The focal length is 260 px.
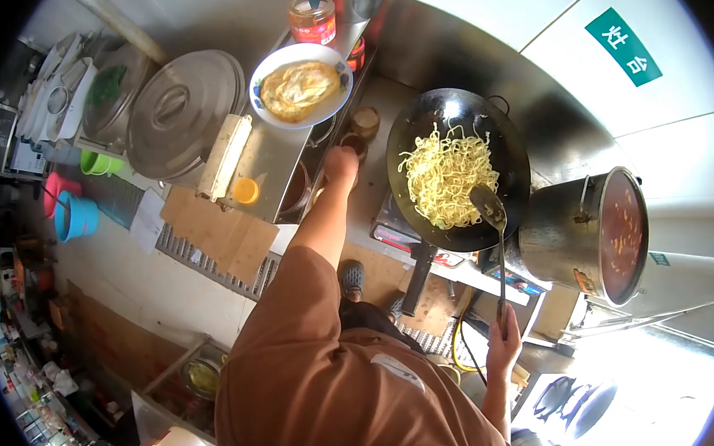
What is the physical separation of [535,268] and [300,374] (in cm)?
76.0

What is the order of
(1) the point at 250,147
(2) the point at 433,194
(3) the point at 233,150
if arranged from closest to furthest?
1. (3) the point at 233,150
2. (1) the point at 250,147
3. (2) the point at 433,194

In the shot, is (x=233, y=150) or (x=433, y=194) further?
(x=433, y=194)

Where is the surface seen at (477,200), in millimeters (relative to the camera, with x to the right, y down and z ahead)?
(247, -48, 487)

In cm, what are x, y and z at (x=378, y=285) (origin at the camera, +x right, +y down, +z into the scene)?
(10.6, 31.4, 127.5)

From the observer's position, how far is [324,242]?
16.04 inches

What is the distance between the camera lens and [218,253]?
1.261 meters

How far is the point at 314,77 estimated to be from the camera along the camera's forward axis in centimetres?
36.9

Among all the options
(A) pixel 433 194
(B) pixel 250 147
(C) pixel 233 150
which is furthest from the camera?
(A) pixel 433 194

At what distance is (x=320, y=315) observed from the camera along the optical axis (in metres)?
0.266

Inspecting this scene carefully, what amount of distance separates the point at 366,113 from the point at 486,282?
2.299 ft

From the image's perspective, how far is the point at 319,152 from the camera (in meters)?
0.602

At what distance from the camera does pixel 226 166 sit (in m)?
0.346

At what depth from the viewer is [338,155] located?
1.758 ft

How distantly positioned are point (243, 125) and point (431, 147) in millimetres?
440

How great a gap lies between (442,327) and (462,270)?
2.126 feet

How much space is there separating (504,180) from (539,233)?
7.46 inches

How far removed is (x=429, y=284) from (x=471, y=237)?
82.2 cm

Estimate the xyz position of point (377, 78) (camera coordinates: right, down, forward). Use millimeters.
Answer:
(66, -468, 737)

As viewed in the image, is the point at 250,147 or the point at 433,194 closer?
the point at 250,147

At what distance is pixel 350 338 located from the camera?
503mm

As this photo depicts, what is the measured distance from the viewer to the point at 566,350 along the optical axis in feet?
2.881
